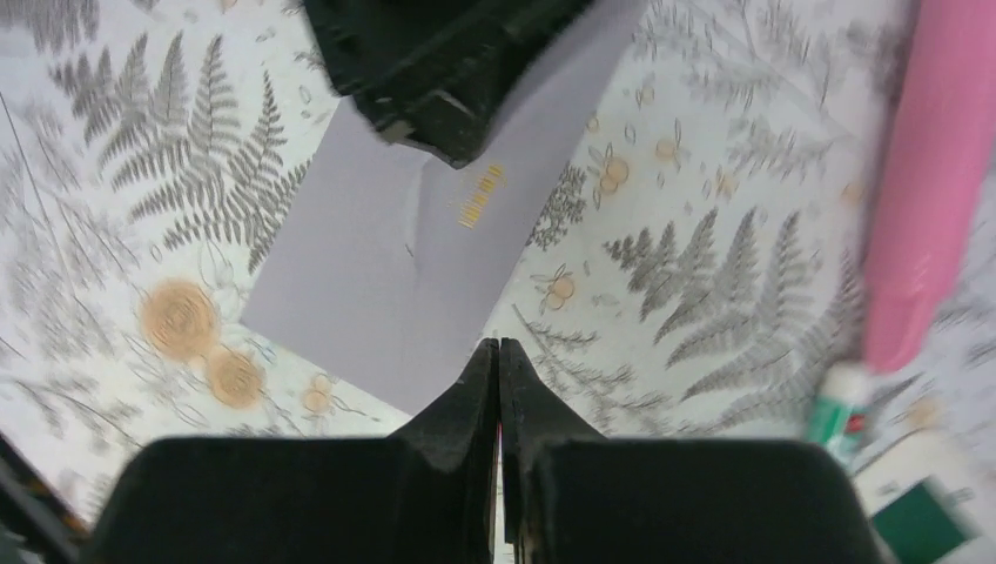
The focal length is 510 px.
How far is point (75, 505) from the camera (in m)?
0.264
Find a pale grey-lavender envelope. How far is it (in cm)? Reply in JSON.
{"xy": [382, 281], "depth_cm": 24.6}
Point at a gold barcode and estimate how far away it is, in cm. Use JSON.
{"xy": [492, 181], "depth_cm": 24.0}
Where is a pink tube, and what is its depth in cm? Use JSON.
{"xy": [946, 118], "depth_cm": 20.0}
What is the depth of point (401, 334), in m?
0.248
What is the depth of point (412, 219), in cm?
24.3
